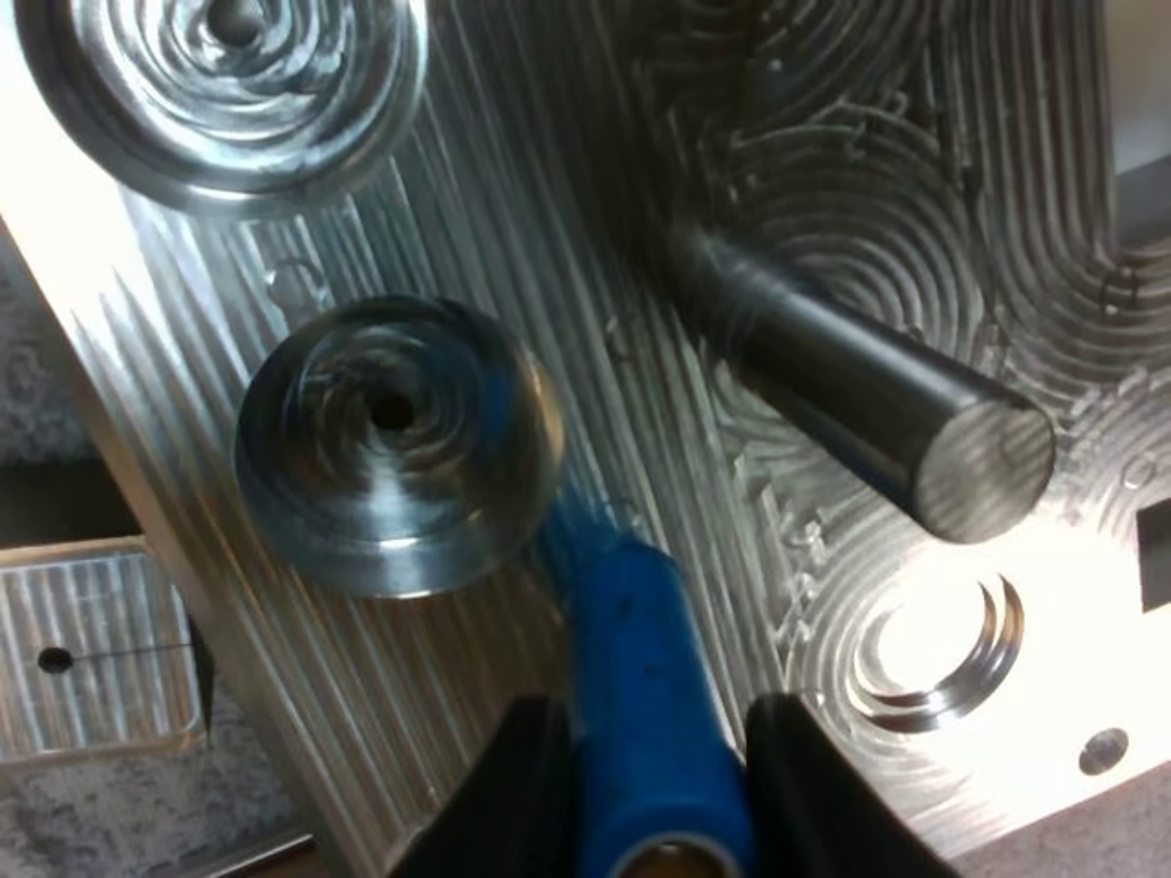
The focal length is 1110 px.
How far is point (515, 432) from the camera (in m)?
0.146
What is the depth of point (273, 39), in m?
0.122
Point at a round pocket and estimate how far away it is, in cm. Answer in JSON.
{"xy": [396, 439], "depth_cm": 14.6}
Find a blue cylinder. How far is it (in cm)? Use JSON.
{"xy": [630, 641], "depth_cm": 11.7}
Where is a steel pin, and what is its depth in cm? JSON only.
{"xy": [859, 394], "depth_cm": 12.4}
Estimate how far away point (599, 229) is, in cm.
13.7
